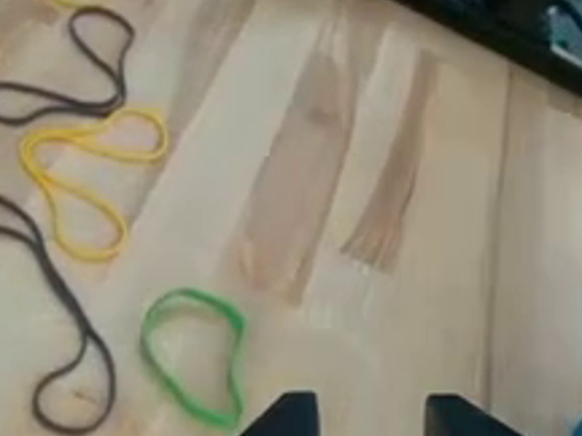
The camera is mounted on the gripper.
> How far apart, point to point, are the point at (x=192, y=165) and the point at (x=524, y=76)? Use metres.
0.317 m.
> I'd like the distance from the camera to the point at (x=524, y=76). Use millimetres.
664 mm.
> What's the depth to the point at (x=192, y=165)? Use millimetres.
454 mm.
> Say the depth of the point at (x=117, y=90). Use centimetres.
47.2 cm.
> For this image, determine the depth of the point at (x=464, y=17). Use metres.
0.662 m.
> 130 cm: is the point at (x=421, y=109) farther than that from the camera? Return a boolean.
False
